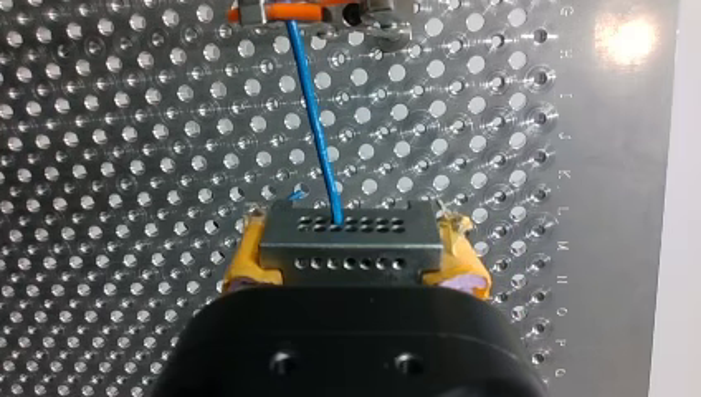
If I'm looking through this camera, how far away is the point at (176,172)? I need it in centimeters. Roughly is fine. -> Approx. 30 cm
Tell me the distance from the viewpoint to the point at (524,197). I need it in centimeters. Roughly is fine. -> Approx. 27 cm
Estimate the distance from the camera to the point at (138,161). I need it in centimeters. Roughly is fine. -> Approx. 30 cm
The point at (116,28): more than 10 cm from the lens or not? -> Yes
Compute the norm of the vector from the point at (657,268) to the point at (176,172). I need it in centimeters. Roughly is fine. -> Approx. 28 cm
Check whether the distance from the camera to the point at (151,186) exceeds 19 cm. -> Yes
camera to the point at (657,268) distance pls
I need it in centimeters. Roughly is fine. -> Approx. 27 cm
